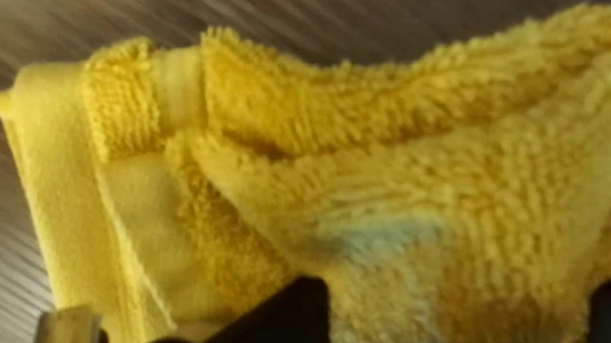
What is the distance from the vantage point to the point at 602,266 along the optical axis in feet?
0.395

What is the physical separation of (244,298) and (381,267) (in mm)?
38

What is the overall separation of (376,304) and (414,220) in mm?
24

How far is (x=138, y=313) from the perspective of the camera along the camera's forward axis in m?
0.146

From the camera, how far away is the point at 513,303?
4.49 inches

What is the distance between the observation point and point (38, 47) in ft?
0.490

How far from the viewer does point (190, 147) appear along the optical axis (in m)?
0.131

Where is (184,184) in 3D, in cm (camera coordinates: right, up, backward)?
(-3.0, -0.3, -13.4)

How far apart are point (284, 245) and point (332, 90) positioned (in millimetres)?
38

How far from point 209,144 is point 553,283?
84mm

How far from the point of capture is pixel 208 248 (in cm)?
13.6

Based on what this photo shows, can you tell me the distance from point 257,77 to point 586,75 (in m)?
0.069

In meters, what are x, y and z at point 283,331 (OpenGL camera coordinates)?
(-0.005, -0.034, -0.114)

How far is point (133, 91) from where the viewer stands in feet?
0.426

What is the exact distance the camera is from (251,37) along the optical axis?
138mm

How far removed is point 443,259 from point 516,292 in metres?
0.018

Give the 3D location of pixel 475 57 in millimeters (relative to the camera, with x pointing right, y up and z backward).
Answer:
(35, 24, -110)

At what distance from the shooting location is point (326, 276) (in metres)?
0.127
